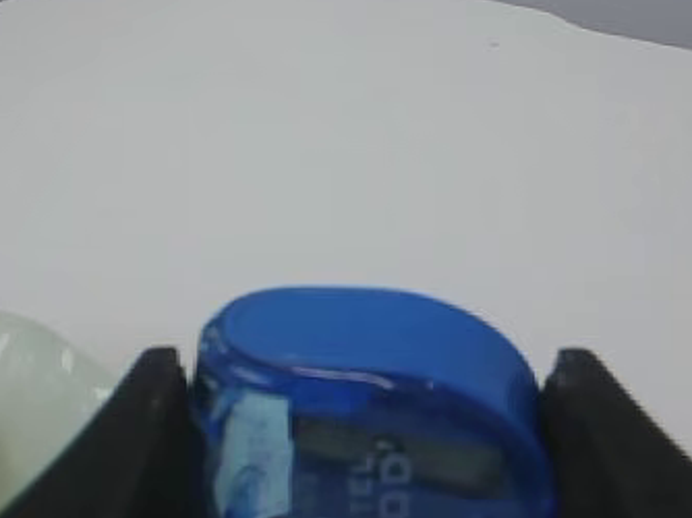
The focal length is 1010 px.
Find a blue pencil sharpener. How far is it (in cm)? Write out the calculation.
Position in the image: (378, 492)
Edges: (203, 468), (543, 450)
Size in the image = √((543 - 203)² + (468 - 450)²) = 340 px
Physical size ≈ 3.5 cm
Distance from the camera = focal length × physical size / size in the image = 1010 × 3.5 / 340 = 10.4 cm
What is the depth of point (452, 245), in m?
0.545
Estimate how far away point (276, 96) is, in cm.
71.2
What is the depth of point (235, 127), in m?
0.667
